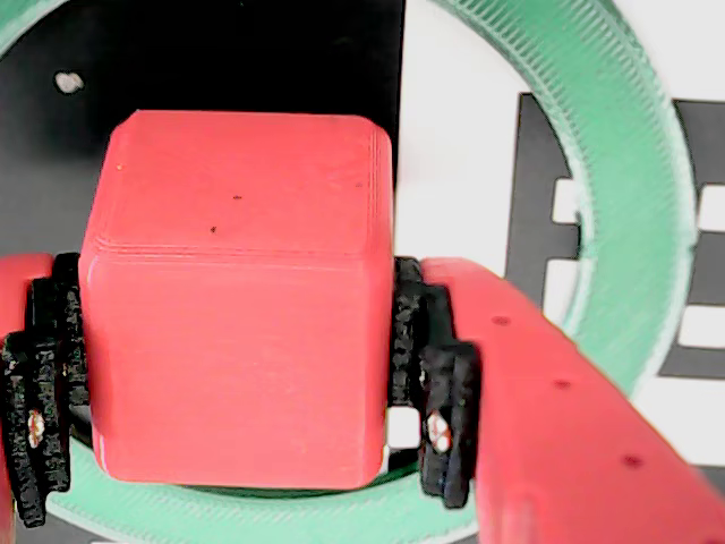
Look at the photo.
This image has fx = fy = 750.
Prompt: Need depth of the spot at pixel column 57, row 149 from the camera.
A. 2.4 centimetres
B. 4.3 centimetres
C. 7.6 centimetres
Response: C. 7.6 centimetres

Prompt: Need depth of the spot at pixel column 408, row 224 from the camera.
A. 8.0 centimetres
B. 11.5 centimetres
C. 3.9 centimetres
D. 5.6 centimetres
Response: A. 8.0 centimetres

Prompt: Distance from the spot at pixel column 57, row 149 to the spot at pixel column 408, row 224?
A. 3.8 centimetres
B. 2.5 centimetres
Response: A. 3.8 centimetres

